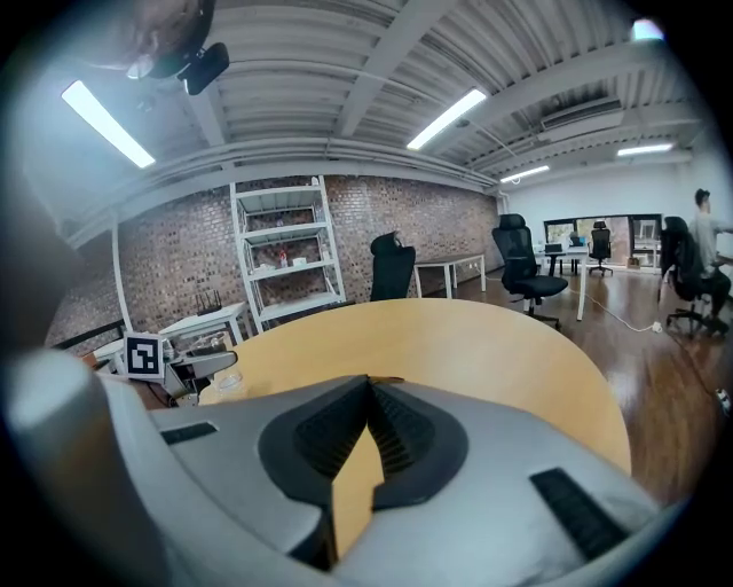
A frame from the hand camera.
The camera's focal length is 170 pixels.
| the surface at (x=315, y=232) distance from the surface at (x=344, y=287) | 0.89 m. |
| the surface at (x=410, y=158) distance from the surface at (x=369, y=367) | 3.24 m. |
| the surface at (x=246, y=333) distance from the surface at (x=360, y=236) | 2.14 m. |
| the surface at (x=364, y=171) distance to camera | 2.52 m. |
